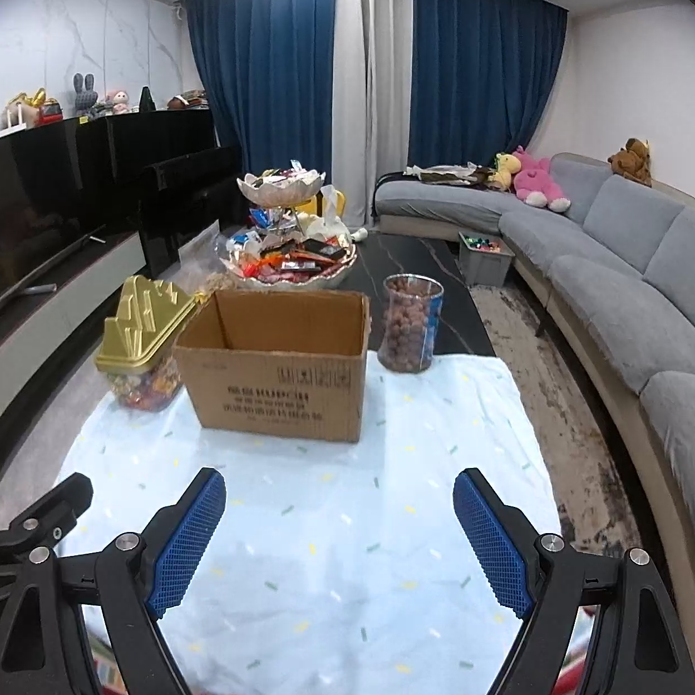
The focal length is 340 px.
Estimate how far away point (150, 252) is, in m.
1.662
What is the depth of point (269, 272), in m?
0.668
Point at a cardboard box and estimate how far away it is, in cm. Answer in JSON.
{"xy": [267, 362], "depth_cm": 37.4}
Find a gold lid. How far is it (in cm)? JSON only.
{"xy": [153, 310], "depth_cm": 48.1}
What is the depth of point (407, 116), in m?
2.032
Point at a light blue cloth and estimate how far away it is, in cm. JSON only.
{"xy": [339, 591], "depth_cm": 30.6}
